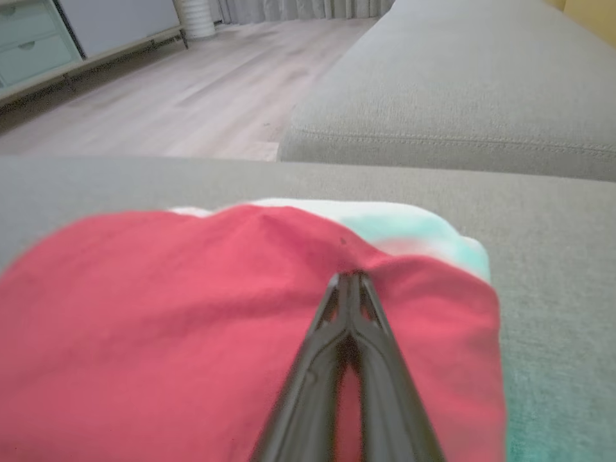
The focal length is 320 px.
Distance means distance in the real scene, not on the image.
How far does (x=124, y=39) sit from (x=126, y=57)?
62.0cm

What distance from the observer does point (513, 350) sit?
0.113m

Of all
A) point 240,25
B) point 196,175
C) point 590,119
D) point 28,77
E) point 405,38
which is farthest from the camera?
point 240,25

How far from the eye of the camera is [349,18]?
3.039 m

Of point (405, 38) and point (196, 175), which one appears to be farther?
point (405, 38)

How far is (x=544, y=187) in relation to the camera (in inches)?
8.22

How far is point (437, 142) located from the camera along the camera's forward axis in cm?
37.3

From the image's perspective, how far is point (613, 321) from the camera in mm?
116

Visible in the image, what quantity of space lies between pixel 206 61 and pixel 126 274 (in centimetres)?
251.7

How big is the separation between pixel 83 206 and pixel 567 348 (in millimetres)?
312

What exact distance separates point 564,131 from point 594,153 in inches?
1.55

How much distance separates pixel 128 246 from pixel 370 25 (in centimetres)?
310.9

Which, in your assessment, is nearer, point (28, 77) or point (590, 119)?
point (590, 119)

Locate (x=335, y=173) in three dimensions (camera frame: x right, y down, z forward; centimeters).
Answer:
(2.2, -4.6, 25.7)

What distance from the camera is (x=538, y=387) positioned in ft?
0.331

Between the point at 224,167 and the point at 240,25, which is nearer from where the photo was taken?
the point at 224,167

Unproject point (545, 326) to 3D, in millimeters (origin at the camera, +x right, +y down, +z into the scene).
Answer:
(100, 40, 119)

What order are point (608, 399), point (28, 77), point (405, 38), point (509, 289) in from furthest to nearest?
1. point (28, 77)
2. point (405, 38)
3. point (509, 289)
4. point (608, 399)

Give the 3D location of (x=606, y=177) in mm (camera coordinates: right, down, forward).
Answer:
(330, -61, 313)

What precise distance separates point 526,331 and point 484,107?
33.9 cm

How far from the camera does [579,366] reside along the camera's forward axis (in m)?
0.104

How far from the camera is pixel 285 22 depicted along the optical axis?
3.203 meters

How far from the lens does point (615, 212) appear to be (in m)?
0.177
